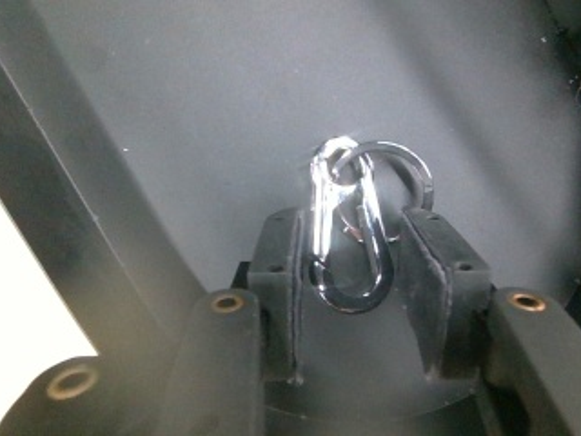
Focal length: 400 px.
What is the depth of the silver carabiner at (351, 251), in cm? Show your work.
Real size ≈ 4.6 cm
Edge pixels: (351, 140), (351, 313)
Apparent size = 313 - 140 = 173 px
Depth = focal length × real size / apparent size = 400 × 4.6 / 173 = 10.6 cm
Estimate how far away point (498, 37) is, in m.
0.117
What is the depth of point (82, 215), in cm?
11.8
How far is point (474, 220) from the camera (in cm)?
12.0
